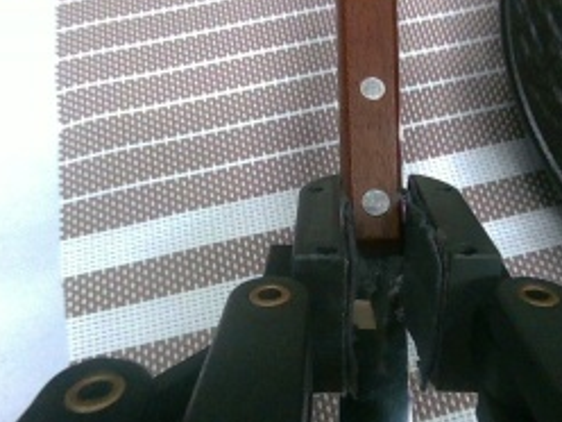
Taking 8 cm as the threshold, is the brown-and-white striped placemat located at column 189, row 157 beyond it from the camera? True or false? true
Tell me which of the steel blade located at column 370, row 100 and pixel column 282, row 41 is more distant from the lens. pixel column 282, row 41
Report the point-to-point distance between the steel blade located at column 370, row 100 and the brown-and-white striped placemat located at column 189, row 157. roughly 7.3 cm
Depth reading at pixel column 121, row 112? roughly 16.0 cm
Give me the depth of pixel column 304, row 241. roughly 8.0 cm
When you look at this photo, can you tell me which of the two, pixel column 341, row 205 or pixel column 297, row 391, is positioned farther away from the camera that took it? pixel column 341, row 205
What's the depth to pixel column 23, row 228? roughly 15.0 cm
